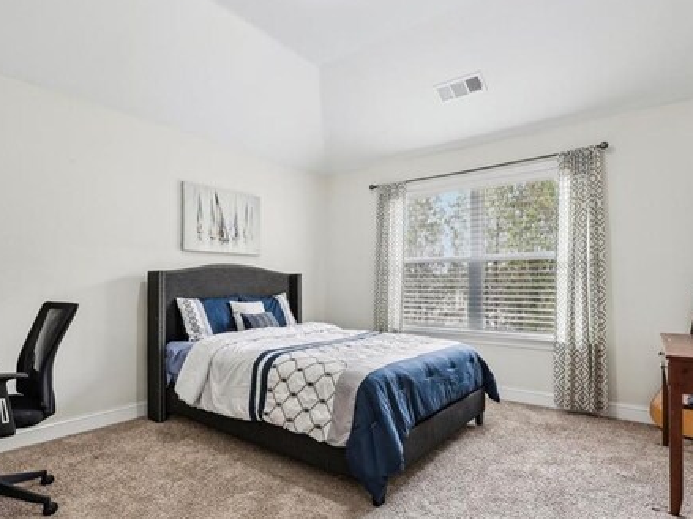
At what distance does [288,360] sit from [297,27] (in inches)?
101

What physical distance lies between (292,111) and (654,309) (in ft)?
11.8

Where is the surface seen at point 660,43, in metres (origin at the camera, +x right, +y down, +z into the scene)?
(2.13, -1.46, 3.27)

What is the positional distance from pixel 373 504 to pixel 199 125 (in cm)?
340

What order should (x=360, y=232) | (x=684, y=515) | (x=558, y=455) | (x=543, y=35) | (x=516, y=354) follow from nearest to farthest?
(x=684, y=515)
(x=558, y=455)
(x=543, y=35)
(x=516, y=354)
(x=360, y=232)

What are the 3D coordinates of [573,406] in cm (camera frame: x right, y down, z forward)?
(189, 125, 370)

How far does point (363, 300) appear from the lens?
5.13 m

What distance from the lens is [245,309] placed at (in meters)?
3.90

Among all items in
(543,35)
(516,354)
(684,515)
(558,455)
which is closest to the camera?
(684,515)

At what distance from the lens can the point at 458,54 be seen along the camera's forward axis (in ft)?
11.9

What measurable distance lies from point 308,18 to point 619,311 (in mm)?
3393

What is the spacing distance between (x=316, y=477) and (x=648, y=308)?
9.75 ft

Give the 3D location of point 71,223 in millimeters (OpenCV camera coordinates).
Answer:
(-2063, -267, 3025)

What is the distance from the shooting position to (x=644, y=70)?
3447 millimetres

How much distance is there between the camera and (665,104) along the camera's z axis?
12.0 feet

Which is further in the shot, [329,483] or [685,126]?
[685,126]

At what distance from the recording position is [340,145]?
4.92 m

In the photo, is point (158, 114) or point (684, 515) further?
point (158, 114)

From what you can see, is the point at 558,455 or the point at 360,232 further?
the point at 360,232

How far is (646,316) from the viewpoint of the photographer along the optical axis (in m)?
3.62

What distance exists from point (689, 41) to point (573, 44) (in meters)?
0.68

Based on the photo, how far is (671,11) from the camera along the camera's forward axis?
3.10 m

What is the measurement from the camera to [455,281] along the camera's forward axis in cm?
458
